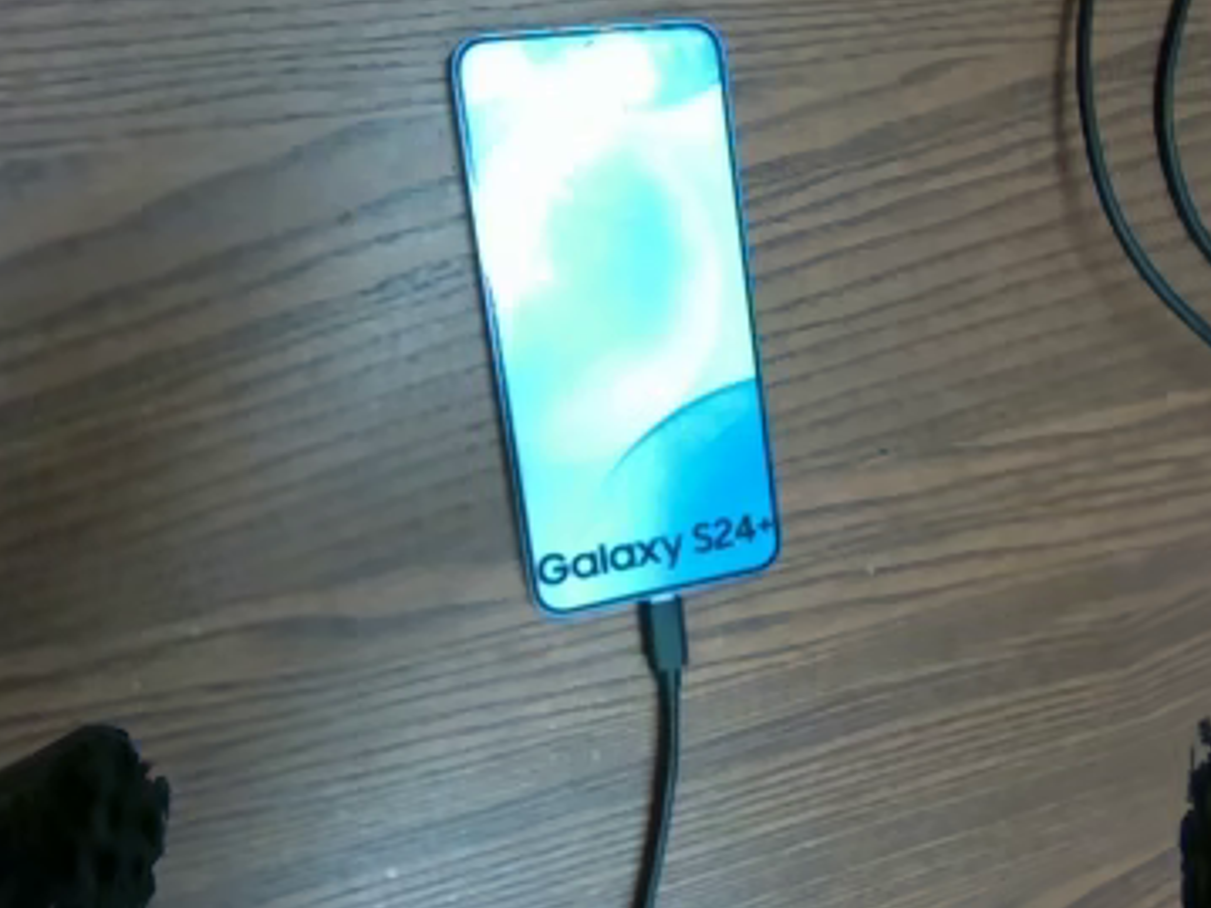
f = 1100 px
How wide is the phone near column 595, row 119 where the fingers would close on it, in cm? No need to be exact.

About 7 cm.

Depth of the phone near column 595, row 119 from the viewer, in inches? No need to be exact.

About 12 in.

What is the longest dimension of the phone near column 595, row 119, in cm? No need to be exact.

About 16 cm.

